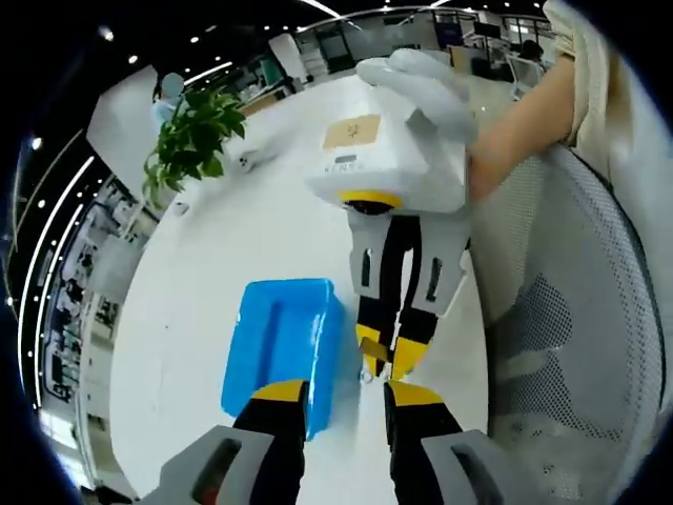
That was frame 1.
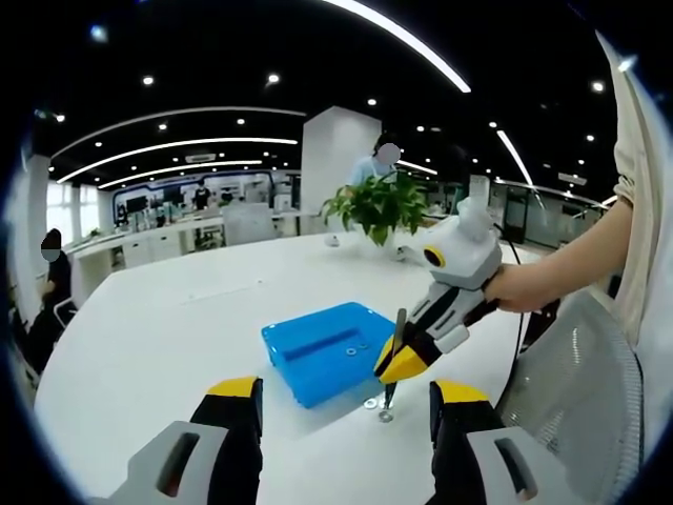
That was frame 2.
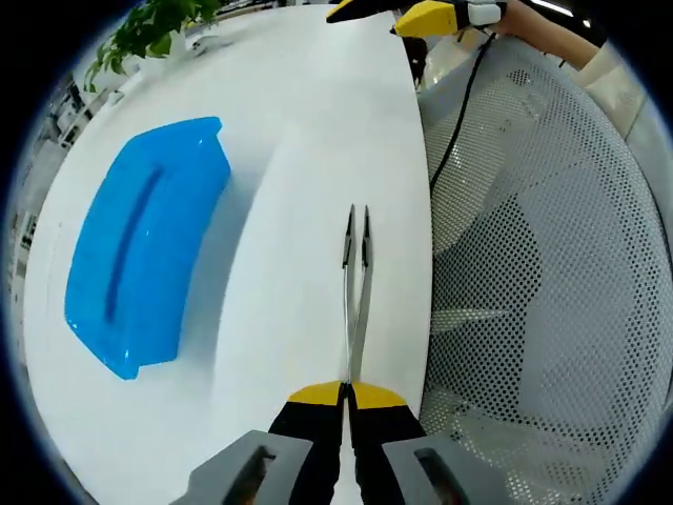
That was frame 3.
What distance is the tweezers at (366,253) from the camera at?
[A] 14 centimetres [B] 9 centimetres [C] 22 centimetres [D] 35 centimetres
A
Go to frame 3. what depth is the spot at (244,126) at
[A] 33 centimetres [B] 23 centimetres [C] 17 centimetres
C
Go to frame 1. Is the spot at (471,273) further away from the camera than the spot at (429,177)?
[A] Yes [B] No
A
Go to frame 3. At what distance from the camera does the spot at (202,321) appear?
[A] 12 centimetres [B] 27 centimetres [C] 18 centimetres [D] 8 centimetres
A
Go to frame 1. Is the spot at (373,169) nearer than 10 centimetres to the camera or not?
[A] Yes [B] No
A
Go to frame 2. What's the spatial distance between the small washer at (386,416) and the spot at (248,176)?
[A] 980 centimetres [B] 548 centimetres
B
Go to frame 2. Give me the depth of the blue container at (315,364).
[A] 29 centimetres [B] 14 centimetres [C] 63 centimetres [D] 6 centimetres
A
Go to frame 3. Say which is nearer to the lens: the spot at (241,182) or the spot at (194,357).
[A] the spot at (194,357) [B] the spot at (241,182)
A
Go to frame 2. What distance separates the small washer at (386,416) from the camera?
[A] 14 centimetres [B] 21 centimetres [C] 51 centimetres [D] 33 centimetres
B
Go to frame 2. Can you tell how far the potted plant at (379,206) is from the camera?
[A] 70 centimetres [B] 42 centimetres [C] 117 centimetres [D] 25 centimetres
A
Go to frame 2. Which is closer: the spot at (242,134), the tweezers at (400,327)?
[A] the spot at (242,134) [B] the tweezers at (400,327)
B
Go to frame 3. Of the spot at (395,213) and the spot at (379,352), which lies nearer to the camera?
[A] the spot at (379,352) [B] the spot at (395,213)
A
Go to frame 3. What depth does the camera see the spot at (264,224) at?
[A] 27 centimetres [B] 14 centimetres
B
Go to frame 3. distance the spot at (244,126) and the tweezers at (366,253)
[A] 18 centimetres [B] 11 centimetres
A
